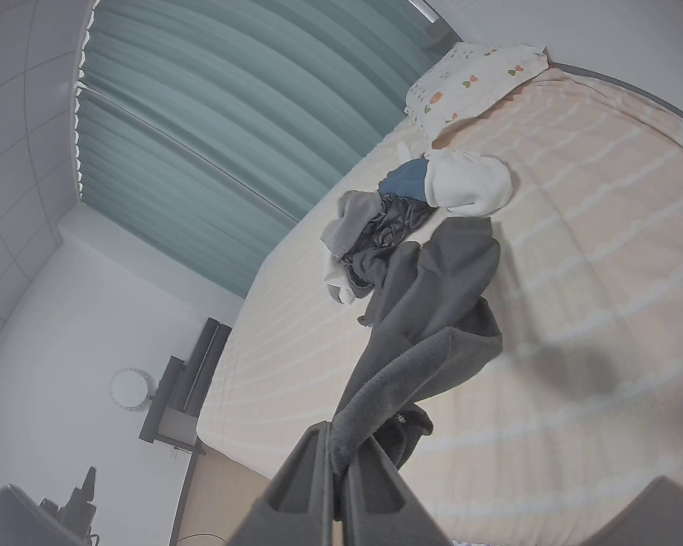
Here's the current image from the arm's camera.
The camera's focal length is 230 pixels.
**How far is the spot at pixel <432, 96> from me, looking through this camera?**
61.7 centimetres.

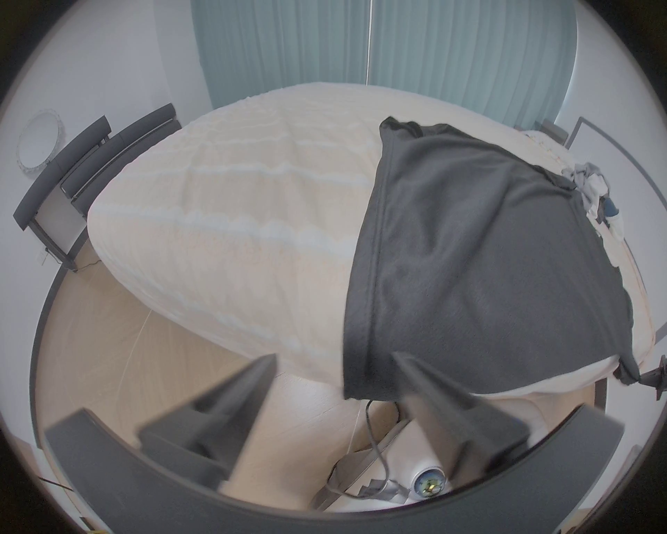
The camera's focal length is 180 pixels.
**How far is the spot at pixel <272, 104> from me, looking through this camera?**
35.8 centimetres.

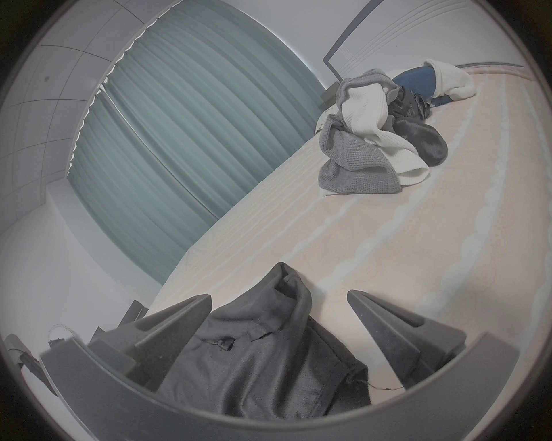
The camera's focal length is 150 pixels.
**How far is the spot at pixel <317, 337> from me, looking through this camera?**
9.4 centimetres.

